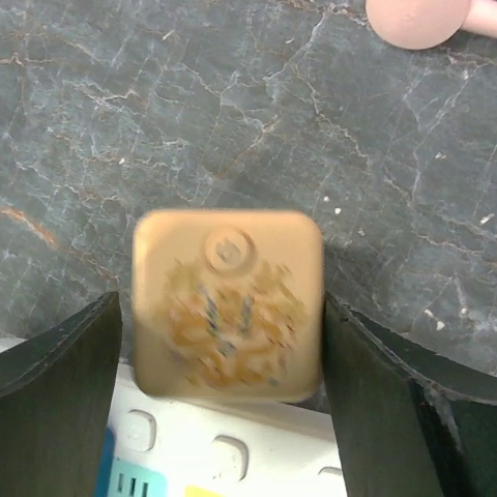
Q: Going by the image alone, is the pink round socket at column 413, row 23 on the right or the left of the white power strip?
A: Right.
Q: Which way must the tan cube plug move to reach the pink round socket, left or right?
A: Right.
